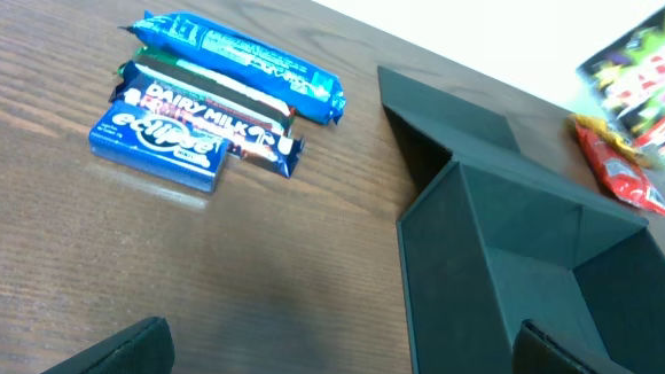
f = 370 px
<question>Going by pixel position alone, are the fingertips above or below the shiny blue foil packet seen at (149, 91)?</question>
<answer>below</answer>
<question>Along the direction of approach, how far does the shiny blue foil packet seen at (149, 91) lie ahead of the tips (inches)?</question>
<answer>approximately 8.0 inches</answer>
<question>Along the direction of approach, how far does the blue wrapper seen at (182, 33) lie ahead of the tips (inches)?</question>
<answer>approximately 9.8 inches</answer>
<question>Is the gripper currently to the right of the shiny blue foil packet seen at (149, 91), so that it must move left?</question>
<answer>yes</answer>
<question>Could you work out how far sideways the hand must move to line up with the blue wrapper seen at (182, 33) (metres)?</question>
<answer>left: 0.123 metres</answer>
